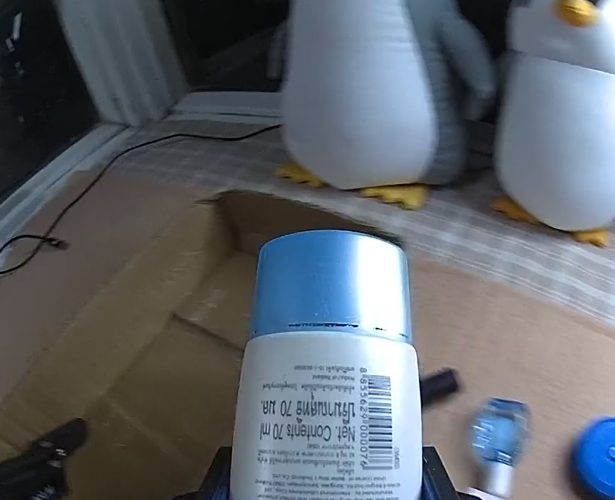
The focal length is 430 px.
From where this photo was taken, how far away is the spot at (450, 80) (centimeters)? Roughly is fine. 33 cm
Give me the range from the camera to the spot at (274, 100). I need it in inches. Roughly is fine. 22 in
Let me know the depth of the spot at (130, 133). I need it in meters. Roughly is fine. 0.65 m
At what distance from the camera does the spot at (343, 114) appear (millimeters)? 346 mm
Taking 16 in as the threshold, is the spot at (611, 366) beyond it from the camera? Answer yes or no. no
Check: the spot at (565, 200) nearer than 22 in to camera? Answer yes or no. yes
